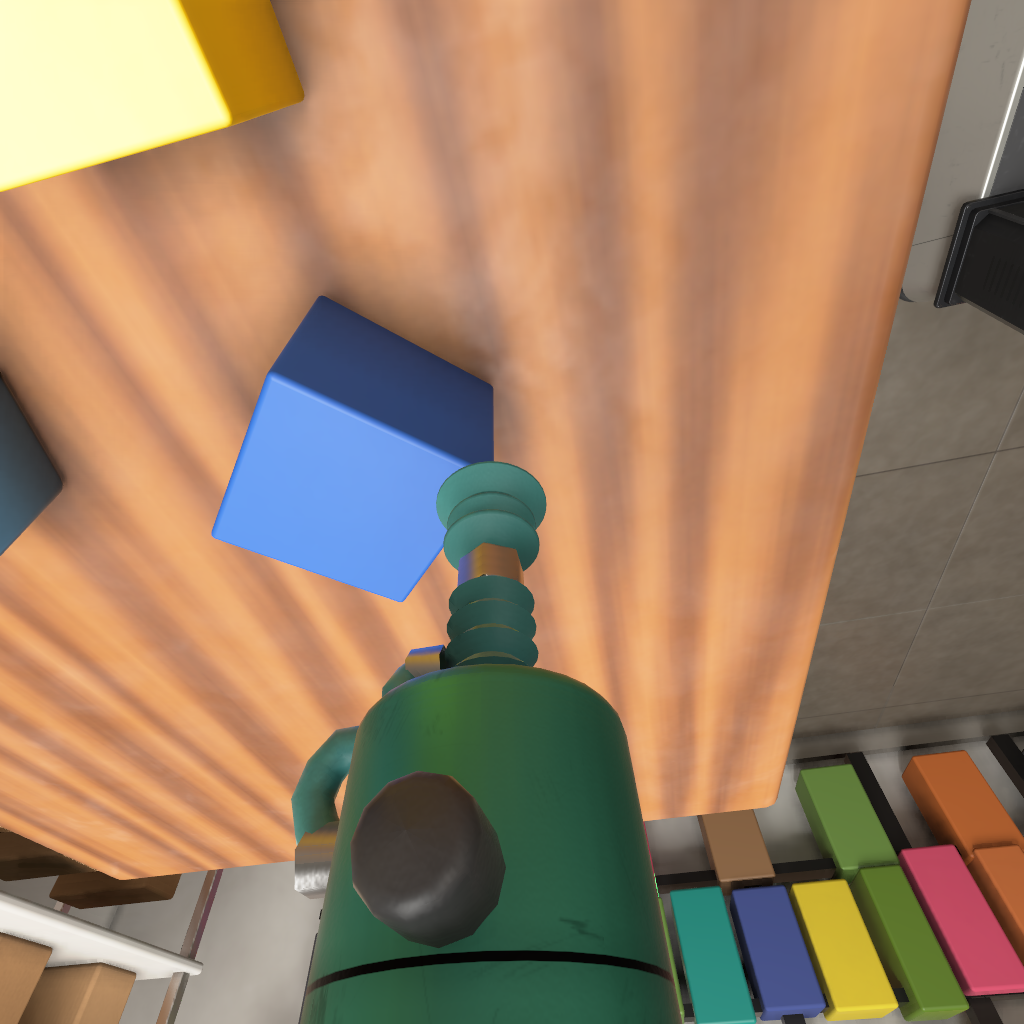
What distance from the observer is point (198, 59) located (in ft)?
0.34

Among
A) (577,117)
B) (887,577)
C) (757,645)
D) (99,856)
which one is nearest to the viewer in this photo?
(577,117)

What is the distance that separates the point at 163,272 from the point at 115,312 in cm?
2.6

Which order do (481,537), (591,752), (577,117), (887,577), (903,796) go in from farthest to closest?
1. (903,796)
2. (887,577)
3. (577,117)
4. (481,537)
5. (591,752)

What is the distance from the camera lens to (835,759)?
7.093 feet

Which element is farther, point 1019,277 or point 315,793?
point 1019,277

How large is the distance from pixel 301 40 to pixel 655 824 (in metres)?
2.47

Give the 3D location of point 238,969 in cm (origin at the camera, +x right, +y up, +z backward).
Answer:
(-102.9, -172.1, -206.9)

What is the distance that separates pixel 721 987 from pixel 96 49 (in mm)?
2188

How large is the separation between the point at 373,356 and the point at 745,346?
13.7cm

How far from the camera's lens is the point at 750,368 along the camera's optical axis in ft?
0.70

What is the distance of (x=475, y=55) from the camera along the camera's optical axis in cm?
15.0

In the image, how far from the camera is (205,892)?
4.737 feet

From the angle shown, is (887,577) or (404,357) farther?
(887,577)

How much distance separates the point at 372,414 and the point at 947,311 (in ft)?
4.37

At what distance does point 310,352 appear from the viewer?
0.530 feet

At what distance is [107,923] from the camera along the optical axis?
2.27 m

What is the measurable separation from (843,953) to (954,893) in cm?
38.5

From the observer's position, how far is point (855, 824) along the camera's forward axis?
1.82 m

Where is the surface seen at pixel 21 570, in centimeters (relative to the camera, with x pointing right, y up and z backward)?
(-24.4, -2.9, -27.4)

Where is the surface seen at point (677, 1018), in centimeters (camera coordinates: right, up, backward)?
(1.6, -4.9, -5.4)

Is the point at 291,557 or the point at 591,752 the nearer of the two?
the point at 591,752

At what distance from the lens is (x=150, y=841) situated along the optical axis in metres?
0.51
